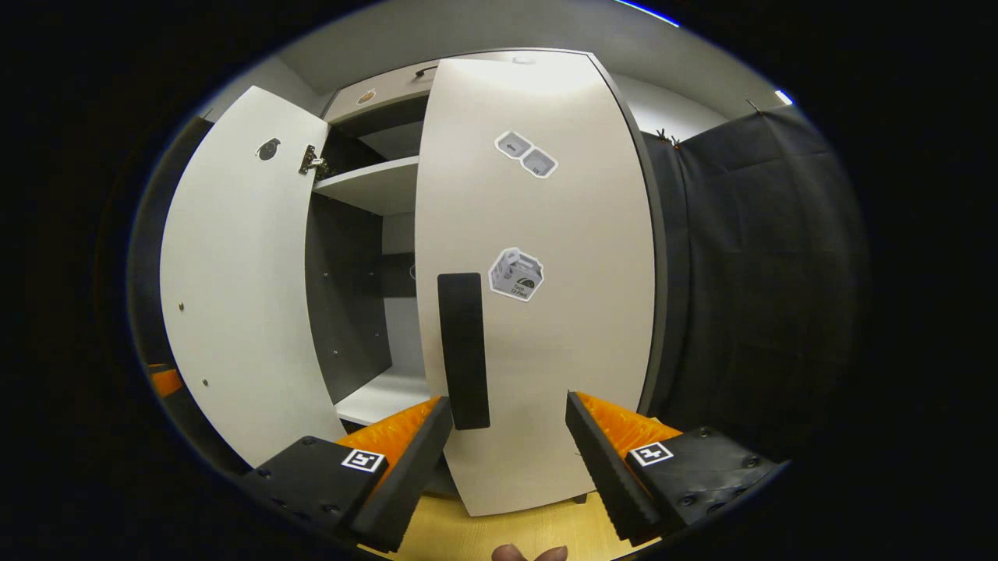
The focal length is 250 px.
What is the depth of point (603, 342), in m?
0.252
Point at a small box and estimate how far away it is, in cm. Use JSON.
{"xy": [518, 269], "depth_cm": 24.5}
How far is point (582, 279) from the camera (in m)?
0.247
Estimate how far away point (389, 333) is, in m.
0.620
